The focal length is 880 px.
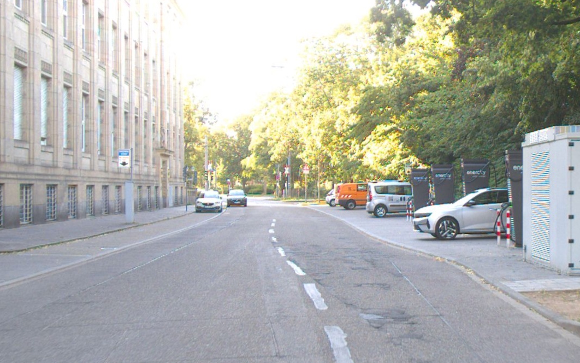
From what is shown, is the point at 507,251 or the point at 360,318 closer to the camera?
the point at 360,318

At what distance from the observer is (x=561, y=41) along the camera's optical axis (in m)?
24.5

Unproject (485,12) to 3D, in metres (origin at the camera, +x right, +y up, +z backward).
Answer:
(5.19, 4.28, -23.04)

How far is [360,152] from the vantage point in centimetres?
7262

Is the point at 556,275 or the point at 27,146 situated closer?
the point at 556,275

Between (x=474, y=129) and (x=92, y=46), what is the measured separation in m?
19.2

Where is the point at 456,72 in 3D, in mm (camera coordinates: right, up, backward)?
(7393, 4619, -38703)

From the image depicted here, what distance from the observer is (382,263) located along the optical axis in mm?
17887

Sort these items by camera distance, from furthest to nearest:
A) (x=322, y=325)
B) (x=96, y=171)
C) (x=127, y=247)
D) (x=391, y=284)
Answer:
(x=96, y=171) > (x=127, y=247) > (x=391, y=284) > (x=322, y=325)

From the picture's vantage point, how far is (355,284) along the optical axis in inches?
550

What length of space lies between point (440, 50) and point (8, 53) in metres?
21.9

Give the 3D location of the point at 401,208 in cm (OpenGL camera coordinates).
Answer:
(606, -137, -4782)

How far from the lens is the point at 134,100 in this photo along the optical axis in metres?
54.8

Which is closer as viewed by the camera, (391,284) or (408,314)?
(408,314)

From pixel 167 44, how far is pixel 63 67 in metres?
31.9

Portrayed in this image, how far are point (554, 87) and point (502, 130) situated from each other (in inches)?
341

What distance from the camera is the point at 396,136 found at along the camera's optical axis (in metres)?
60.4

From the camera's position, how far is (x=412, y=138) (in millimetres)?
49332

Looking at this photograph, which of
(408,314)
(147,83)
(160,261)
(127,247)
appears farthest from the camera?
(147,83)

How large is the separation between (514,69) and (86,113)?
26326 mm

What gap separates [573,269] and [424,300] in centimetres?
417

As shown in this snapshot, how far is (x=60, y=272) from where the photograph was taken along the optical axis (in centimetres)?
1764

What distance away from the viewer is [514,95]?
28.4 meters
